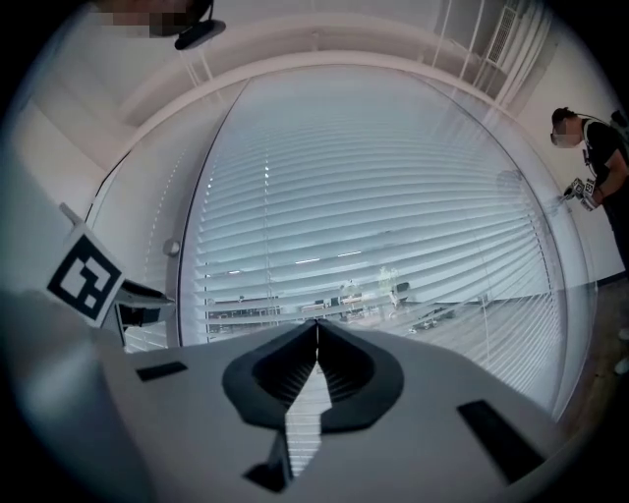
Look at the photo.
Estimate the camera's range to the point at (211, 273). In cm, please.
23.2

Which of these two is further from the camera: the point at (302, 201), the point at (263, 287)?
point at (302, 201)

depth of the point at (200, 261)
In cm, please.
23.8

